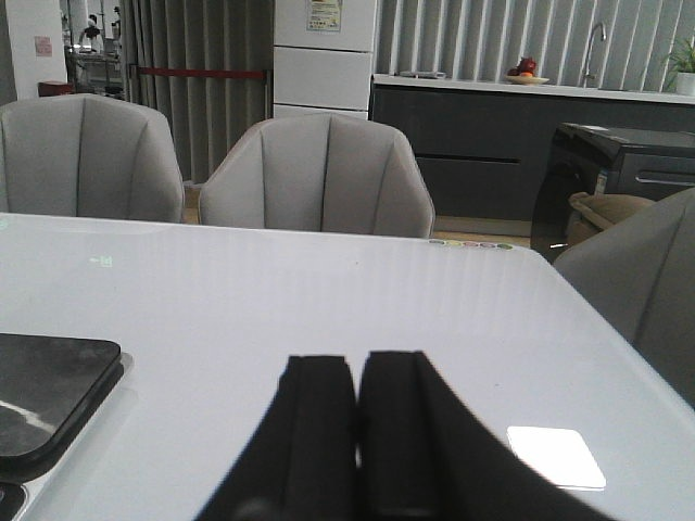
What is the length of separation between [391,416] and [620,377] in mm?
504

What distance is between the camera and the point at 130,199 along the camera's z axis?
3.673 feet

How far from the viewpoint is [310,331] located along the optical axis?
56.8 centimetres

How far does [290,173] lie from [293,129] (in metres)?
0.096

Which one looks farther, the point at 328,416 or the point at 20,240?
the point at 20,240

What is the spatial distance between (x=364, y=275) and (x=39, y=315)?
1.254ft

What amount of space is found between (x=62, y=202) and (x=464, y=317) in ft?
3.042

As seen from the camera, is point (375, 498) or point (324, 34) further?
point (324, 34)

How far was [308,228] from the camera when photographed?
3.836 feet

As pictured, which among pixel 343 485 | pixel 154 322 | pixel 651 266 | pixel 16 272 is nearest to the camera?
pixel 343 485

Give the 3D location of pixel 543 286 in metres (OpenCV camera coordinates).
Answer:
(0.269, 0.052, 0.725)

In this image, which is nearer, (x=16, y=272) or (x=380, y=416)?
(x=380, y=416)

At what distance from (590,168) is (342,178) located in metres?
1.031

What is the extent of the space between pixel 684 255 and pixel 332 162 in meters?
0.680

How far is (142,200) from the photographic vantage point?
1097 mm

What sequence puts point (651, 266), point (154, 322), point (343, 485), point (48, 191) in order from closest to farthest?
point (343, 485), point (154, 322), point (651, 266), point (48, 191)

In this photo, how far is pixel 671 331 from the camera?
718 mm

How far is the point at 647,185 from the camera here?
1634 mm

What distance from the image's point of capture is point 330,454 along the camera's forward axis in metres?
0.083

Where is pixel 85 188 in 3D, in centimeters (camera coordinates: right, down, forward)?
(-55.5, -12.8, 115.4)

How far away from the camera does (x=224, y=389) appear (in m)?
0.461

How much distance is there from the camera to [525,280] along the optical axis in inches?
29.06

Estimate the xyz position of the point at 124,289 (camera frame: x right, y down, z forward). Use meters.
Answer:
(-0.261, 0.049, 0.637)
